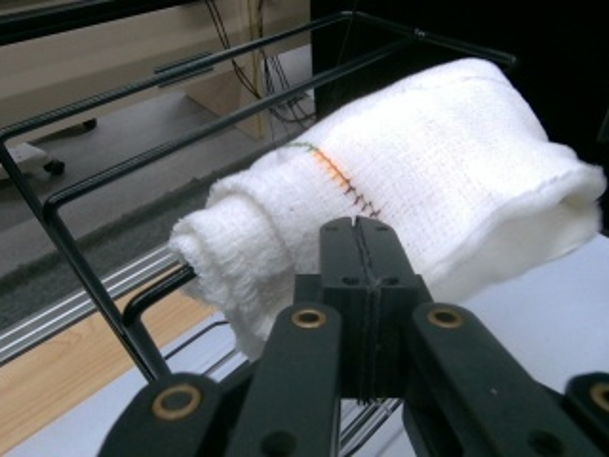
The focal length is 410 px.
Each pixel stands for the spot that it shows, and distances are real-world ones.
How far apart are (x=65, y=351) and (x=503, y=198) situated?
417 millimetres

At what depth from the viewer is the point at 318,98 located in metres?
1.58

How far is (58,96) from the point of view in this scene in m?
1.18

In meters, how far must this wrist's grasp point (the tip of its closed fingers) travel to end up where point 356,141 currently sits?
0.04

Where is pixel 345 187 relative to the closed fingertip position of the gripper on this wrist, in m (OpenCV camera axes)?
(0.001, -0.020, 0.013)

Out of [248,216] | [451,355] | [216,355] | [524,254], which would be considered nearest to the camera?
[451,355]

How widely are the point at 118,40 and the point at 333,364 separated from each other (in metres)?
1.39

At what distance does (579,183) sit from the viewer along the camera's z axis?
0.14 meters

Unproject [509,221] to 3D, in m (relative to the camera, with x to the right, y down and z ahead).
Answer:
(0.067, -0.002, 0.133)

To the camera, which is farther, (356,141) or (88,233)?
(88,233)

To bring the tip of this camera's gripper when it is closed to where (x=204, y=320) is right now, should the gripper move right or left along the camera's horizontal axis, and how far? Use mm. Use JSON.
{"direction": "left", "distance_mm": 108}

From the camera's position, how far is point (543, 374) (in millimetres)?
358

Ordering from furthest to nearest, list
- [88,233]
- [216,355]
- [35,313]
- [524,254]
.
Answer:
[88,233] → [35,313] → [216,355] → [524,254]

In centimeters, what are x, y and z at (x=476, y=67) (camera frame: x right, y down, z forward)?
(6.5, -6.1, 15.5)

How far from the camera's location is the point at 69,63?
1152 millimetres

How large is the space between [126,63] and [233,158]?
1.755 ft

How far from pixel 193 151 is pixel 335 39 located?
732mm

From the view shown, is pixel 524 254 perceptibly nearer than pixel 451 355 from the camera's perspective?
No

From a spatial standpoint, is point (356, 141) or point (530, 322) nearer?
point (356, 141)

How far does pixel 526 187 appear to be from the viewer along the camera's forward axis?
13.2 centimetres

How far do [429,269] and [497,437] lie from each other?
69 millimetres

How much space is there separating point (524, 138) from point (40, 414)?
0.42 meters

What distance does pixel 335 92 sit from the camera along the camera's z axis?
146.3cm

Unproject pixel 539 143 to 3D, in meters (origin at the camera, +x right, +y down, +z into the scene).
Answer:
(0.084, -0.030, 0.146)

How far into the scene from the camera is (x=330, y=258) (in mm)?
86

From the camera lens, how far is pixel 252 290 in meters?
0.12

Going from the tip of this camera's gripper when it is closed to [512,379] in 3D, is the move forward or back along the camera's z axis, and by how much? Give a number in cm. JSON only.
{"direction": "back", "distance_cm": 5.8}
